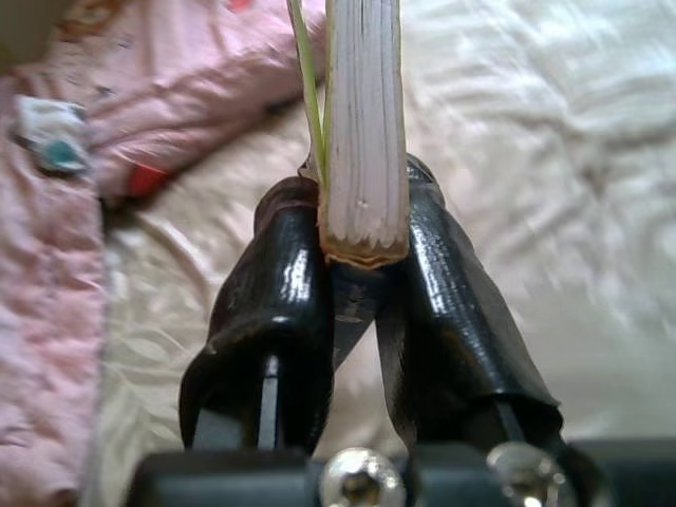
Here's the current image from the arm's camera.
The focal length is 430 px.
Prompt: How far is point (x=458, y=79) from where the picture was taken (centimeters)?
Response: 45

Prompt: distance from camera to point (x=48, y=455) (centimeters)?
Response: 28

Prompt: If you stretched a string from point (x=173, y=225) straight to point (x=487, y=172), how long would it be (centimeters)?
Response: 30

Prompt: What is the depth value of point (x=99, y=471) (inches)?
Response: 11

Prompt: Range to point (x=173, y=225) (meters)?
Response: 0.42

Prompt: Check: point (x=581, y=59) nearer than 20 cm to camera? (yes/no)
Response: no

